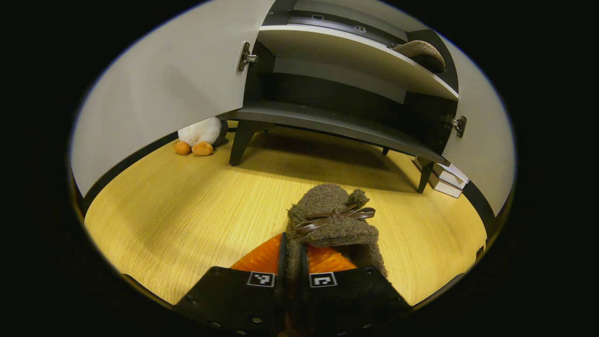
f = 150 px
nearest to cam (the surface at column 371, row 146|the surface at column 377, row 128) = The surface at column 377, row 128
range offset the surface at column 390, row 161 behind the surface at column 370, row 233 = 32.9 cm
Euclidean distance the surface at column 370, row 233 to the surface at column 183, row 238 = 19.6 cm
